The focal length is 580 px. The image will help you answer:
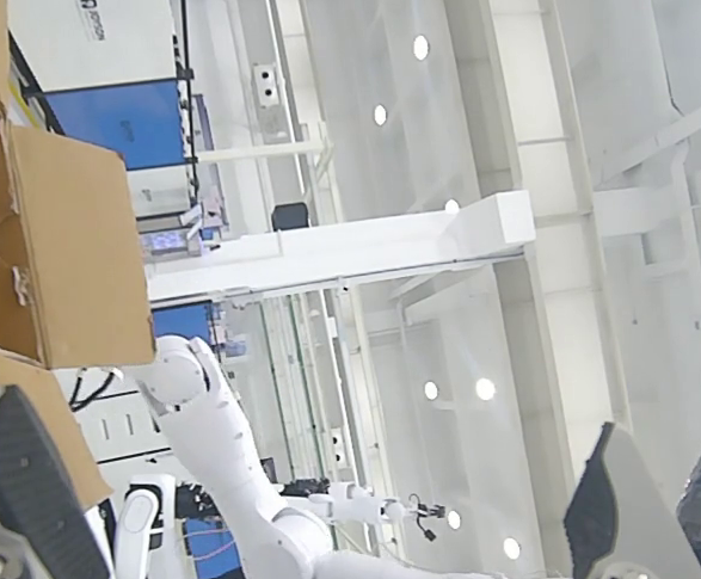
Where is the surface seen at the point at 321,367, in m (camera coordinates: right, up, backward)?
(-0.345, -0.970, -7.152)

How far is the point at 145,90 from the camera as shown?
159.78 inches

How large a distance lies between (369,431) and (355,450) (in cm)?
29.8

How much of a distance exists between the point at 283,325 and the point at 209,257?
1.917 metres

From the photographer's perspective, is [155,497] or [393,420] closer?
[155,497]

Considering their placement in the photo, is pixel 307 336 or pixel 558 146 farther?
pixel 307 336

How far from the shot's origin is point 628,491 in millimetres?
97

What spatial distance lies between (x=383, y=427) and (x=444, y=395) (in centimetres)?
87.4

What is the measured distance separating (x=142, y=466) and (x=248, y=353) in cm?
398.6

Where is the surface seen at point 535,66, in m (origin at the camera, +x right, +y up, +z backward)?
(1.634, 1.957, -5.551)

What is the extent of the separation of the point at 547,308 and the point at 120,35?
3982mm

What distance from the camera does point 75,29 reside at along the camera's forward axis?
3466 millimetres

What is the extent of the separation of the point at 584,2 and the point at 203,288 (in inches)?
162.44

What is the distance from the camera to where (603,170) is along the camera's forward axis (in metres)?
5.410

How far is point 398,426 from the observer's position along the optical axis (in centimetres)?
692.7

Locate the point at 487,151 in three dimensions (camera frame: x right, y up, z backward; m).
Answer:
(1.324, 1.315, -5.929)

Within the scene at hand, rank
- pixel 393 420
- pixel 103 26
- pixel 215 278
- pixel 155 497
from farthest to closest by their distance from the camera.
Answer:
1. pixel 393 420
2. pixel 215 278
3. pixel 103 26
4. pixel 155 497

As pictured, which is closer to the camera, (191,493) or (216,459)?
(216,459)

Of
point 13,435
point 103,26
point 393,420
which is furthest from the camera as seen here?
point 393,420

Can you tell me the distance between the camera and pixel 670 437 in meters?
4.831

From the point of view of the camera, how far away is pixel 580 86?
217.27 inches

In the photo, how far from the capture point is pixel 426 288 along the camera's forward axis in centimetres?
694.5

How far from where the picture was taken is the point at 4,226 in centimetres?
50.2
